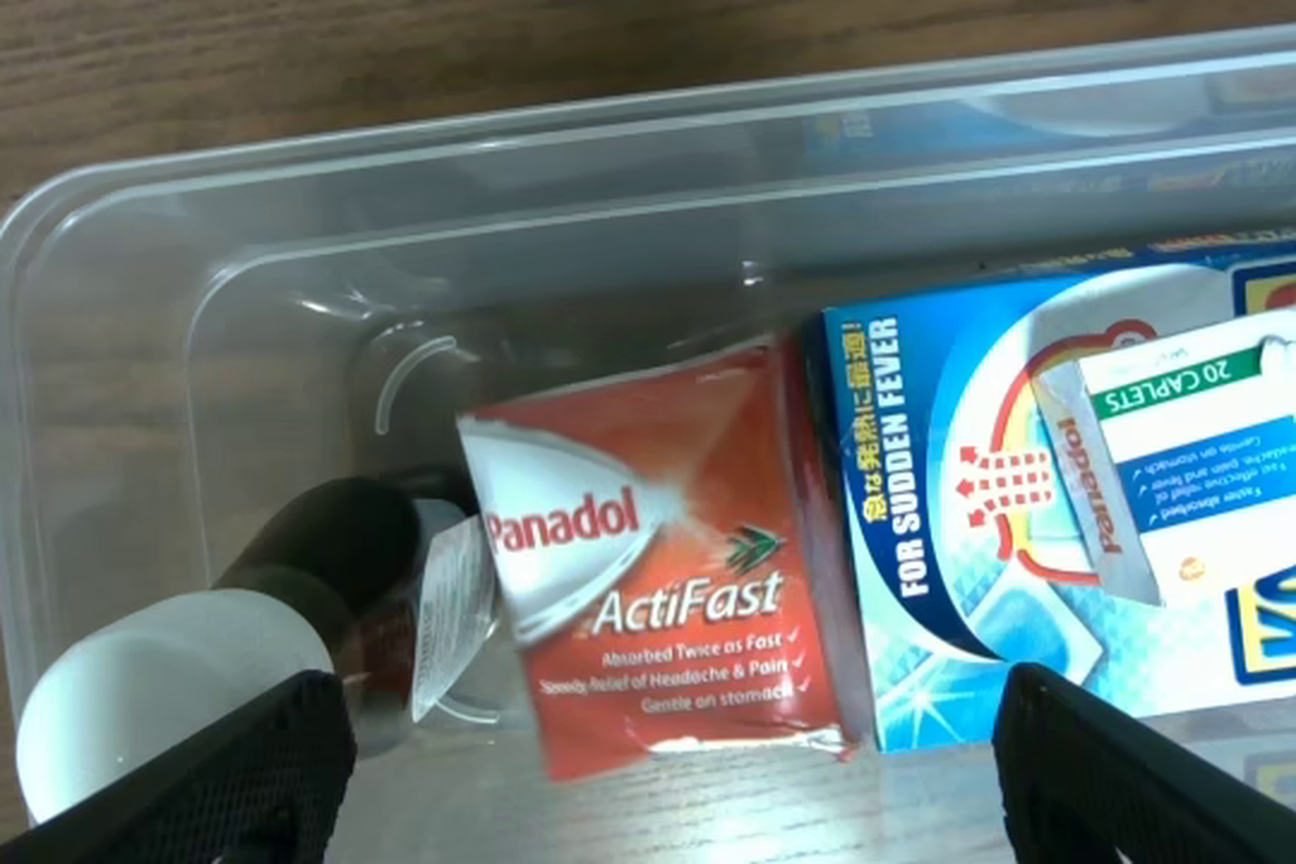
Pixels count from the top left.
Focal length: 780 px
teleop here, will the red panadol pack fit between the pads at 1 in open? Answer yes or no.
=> No
